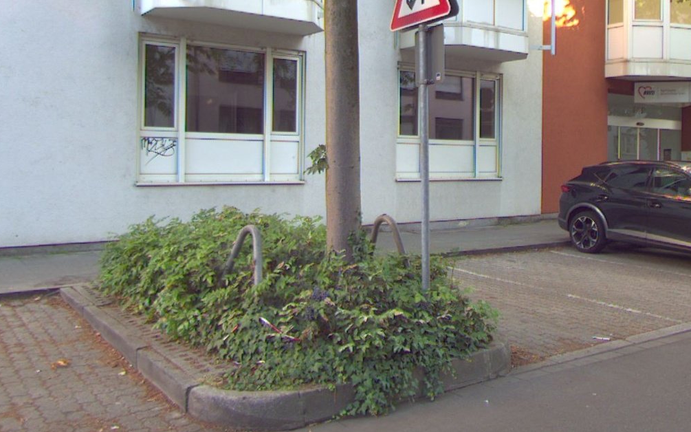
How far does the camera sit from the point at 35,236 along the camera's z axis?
934 cm

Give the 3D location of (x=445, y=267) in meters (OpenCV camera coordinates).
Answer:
(1.34, 0.66, 9.03)

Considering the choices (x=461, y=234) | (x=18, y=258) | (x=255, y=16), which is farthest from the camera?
(x=461, y=234)

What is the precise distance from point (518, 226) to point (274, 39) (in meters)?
5.68

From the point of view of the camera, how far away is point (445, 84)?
16.4m

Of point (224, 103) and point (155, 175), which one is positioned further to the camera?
point (224, 103)

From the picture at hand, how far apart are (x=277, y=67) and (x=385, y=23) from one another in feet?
29.1

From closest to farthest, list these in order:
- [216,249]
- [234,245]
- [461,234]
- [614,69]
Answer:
[234,245] → [216,249] → [461,234] → [614,69]

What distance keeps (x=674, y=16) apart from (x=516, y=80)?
809cm

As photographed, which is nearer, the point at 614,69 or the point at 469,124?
the point at 469,124

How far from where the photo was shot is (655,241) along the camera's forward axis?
33.3ft

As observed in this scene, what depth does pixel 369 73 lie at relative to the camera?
39.4 feet

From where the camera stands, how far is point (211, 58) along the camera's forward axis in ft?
47.8

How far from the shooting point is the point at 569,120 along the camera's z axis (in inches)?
612

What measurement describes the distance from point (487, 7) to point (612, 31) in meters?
5.46

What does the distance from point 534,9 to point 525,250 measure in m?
6.14

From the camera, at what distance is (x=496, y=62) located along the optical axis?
1371 centimetres

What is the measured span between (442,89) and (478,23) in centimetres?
473

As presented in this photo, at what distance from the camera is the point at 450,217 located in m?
13.4

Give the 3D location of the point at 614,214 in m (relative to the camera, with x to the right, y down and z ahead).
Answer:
(4.31, -0.02, 10.62)

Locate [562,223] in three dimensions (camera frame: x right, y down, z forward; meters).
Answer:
(3.76, 0.12, 11.52)

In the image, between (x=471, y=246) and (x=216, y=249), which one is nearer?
(x=216, y=249)

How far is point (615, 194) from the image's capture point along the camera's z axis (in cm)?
1047
